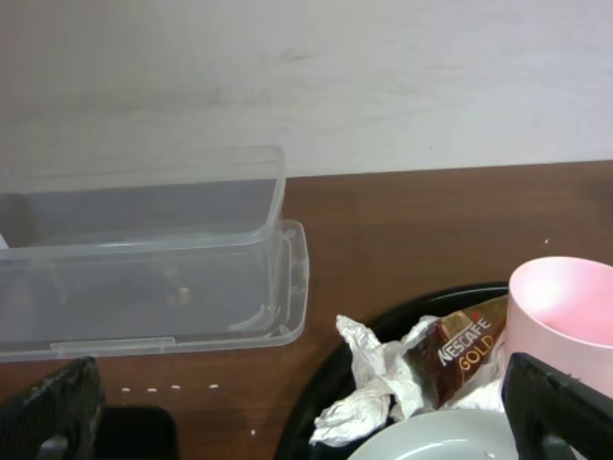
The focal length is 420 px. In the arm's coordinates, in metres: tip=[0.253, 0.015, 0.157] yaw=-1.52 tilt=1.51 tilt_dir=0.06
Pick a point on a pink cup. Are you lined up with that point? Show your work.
Pink cup: at (590, 320)
Where the gripper would land if lowered vertically: below the image
Error right in the image ≈ 0.171 m
Error up in the image ≈ 0.130 m
Image right, in the arm's axes = (cos(yaw), sin(yaw)) = (cos(-1.52), sin(-1.52)) = (0.051, -0.999)
Image up, in the arm's axes = (-sin(yaw), cos(yaw)) = (0.999, 0.051)
Move = error right * image right + error up * image up = 0.171 * (0.051, -0.999) + 0.130 * (0.999, 0.051) = (0.139, -0.164) m
Goal = tip + move = (0.253, 0.015) + (0.139, -0.164) = (0.392, -0.149) m
Length of the move = sqrt(0.139^2 + (-0.164)^2) = 0.215 m
Lined up (within 0.02 m)? 0.215 >= 0.02, so no
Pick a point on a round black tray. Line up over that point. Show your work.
Round black tray: at (328, 387)
Where the gripper would land if lowered vertically: below the image
Error right in the image ≈ 0.004 m
Error up in the image ≈ 0.124 m
Image right, in the arm's axes = (cos(yaw), sin(yaw)) = (cos(-1.52), sin(-1.52)) = (0.051, -0.999)
Image up, in the arm's axes = (-sin(yaw), cos(yaw)) = (0.999, 0.051)
Move = error right * image right + error up * image up = 0.004 * (0.051, -0.999) + 0.124 * (0.999, 0.051) = (0.124, 0.002) m
Goal = tip + move = (0.253, 0.015) + (0.124, 0.002) = (0.377, 0.017) m
Length of the move = sqrt(0.124^2 + 0.002^2) = 0.124 m
Lined up before moving (within 0.02 m)? 0.124 >= 0.02, so no
